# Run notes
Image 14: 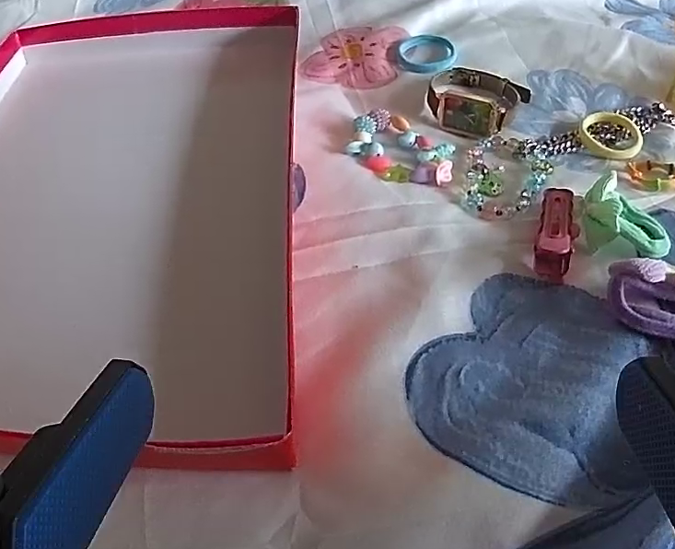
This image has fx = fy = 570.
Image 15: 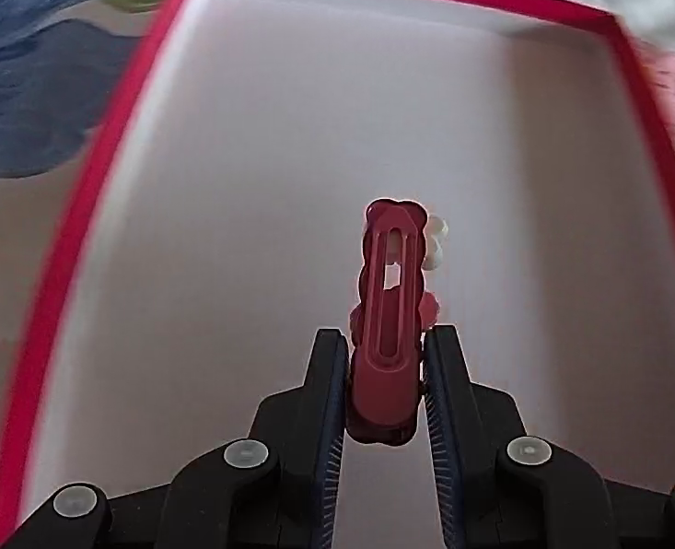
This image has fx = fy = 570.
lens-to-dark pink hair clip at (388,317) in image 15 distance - 127 millimeters.
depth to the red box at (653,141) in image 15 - 210 millimeters.
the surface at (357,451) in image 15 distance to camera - 159 millimeters.
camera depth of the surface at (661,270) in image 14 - 194 millimeters.
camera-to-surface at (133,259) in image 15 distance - 181 millimeters.
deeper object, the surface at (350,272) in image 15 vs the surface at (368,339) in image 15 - The surface at (350,272) in image 15.
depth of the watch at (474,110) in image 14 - 310 millimeters.
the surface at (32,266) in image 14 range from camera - 242 millimeters.
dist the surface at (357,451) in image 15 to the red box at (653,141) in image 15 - 174 millimeters.
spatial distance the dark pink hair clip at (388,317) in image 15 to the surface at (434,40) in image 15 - 175 millimeters.
